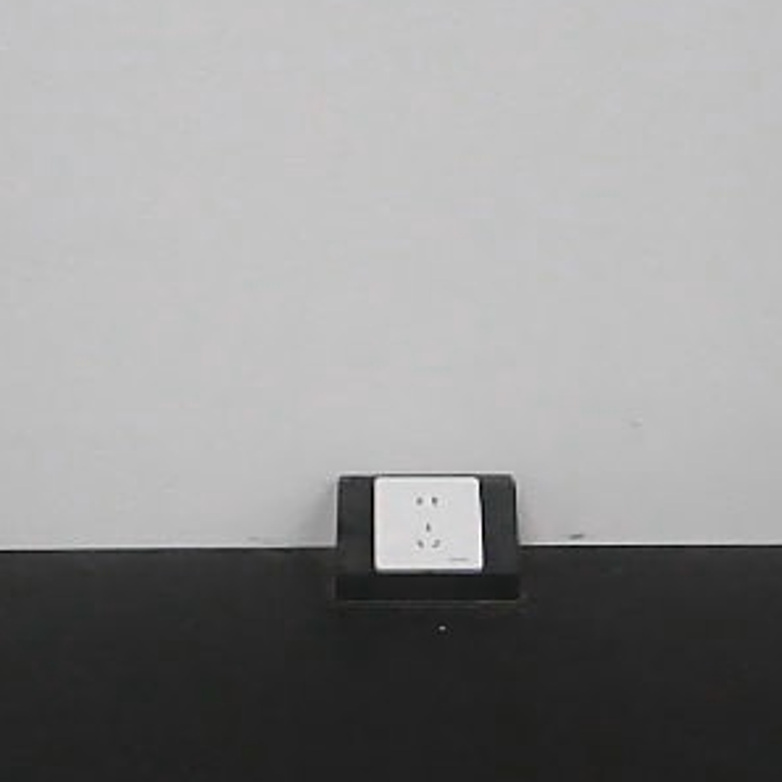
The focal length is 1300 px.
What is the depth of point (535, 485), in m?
1.089
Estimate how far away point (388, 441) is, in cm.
107.0
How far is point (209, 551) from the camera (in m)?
1.101
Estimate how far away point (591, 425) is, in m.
1.059
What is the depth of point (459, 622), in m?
1.010
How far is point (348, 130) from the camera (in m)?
0.960
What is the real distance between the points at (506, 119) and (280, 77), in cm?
16.9
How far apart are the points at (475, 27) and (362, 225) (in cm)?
16.6
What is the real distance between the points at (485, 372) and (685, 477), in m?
0.193
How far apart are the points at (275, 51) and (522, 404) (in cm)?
33.3
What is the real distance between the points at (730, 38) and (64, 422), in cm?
59.4
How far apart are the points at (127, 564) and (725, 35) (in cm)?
63.0
